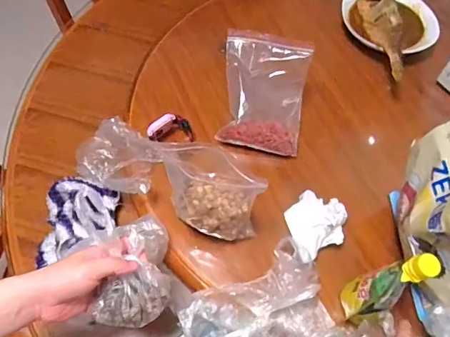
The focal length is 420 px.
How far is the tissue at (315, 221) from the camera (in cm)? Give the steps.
Edges: (306, 190), (338, 245)
Physical size ≈ 9.1 cm
Size in pixels = sqrt((338 - 306)^2 + (245 - 190)^2) = 64 px
Distance = focal length * physical size / size in pixels = 420 * 9.1 / 64 = 59.7 cm
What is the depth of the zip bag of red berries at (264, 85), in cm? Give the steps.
Edges: (273, 35), (254, 149)
Physical size ≈ 18.7 cm
Size in pixels = sqrt((273 - 254)^2 + (149 - 35)^2) = 116 px
Distance = focal length * physical size / size in pixels = 420 * 18.7 / 116 = 67.7 cm
